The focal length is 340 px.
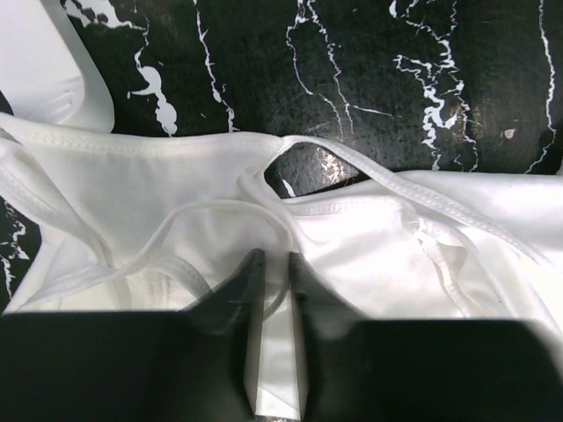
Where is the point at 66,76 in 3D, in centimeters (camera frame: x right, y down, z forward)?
(-7.7, -4.9, 12.0)

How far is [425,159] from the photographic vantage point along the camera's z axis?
154 millimetres

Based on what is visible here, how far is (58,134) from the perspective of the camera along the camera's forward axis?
0.379ft

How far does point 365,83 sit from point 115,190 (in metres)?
0.111

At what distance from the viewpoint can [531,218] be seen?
138 mm

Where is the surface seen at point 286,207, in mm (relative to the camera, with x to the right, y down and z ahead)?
(2, -3, 145)

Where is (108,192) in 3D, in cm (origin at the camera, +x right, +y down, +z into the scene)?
(-6.6, -0.8, 12.9)

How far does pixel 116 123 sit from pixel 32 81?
0.104 ft

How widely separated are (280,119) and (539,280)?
123mm

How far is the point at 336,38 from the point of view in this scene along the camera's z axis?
0.462 feet

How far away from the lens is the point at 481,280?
0.135 meters

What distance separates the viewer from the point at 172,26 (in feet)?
0.449

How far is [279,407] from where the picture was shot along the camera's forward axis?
6.13 inches

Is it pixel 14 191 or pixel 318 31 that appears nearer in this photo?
pixel 14 191

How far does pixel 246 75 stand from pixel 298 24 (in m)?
0.029

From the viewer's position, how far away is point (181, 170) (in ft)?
0.457

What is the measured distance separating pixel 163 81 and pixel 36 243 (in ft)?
0.308

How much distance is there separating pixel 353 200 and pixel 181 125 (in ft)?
0.260

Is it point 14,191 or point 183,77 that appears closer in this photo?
point 14,191

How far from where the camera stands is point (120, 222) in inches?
5.26

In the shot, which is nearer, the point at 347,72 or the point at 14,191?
the point at 14,191
